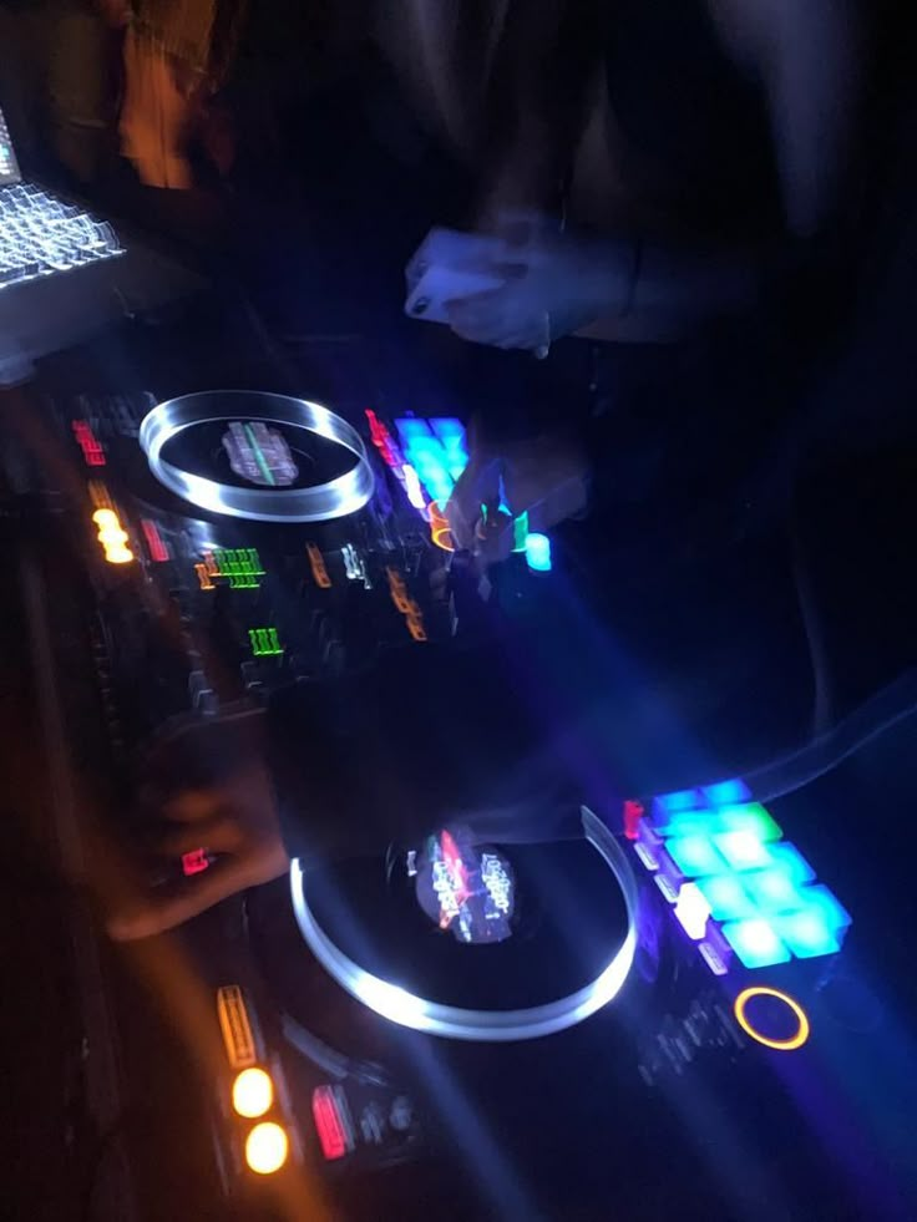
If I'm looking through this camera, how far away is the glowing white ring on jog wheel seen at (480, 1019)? 29.1 inches
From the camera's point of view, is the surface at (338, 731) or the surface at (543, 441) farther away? the surface at (543, 441)
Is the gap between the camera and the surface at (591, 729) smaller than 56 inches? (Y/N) Y
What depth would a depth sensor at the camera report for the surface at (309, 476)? 39.8 inches
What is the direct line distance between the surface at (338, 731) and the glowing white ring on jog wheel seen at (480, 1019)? 6.8 inches
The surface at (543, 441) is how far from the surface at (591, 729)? 8.9 inches
